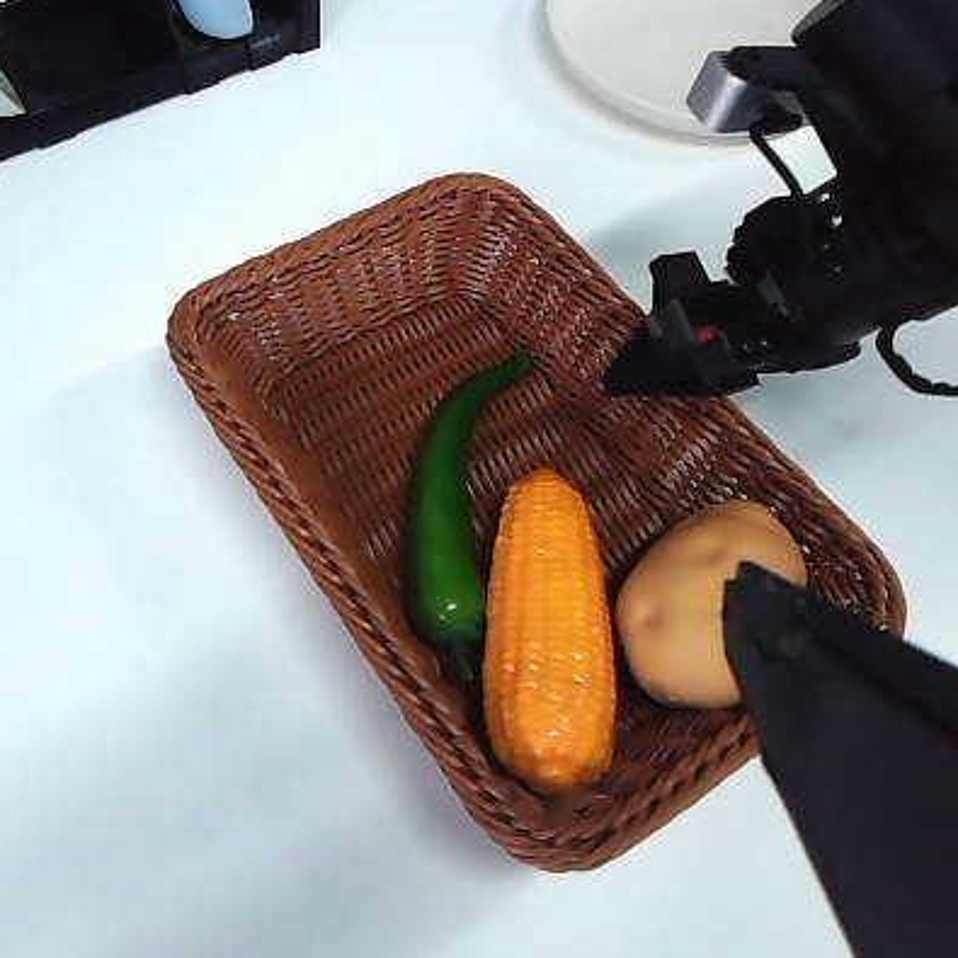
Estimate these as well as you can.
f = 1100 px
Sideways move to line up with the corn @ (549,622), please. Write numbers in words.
Right: seven centimetres
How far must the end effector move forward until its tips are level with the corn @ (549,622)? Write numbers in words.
Twenty-five centimetres
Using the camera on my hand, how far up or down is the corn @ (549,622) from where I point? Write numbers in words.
Down: sixteen centimetres
